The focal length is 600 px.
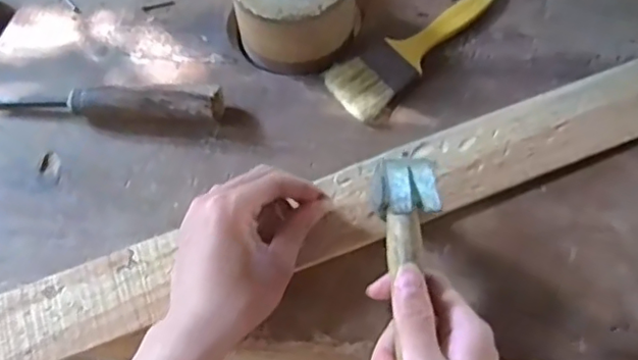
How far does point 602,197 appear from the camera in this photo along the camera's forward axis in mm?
457

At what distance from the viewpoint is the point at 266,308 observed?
1.289ft

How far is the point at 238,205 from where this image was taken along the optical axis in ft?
1.254

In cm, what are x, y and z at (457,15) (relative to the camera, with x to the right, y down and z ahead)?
(12.0, -14.2, 52.1)

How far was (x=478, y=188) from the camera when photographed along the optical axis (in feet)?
1.497

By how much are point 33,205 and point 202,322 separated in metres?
0.197

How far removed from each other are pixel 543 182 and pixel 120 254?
0.324m

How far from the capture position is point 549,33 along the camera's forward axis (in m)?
0.524

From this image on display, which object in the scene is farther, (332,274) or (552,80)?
(552,80)

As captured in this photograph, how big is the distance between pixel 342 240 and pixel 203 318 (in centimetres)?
12.1

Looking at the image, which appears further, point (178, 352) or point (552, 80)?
point (552, 80)

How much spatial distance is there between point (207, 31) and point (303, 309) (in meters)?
0.264

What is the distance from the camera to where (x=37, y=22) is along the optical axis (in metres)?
0.545

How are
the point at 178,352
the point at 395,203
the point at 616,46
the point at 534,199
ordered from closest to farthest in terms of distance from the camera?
1. the point at 395,203
2. the point at 178,352
3. the point at 534,199
4. the point at 616,46

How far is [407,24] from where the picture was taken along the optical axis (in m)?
0.532

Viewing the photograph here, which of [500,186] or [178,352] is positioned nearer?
[178,352]

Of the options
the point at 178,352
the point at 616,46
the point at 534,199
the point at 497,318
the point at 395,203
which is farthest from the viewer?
the point at 616,46

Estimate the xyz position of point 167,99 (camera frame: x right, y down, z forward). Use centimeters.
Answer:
(-12.0, -6.4, 46.9)

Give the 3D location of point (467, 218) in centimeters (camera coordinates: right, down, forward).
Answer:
(11.1, 2.9, 45.4)

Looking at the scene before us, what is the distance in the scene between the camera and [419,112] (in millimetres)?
492

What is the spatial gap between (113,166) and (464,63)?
30.4 centimetres

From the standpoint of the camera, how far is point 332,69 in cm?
50.0

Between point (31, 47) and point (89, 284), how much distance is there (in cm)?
24.1
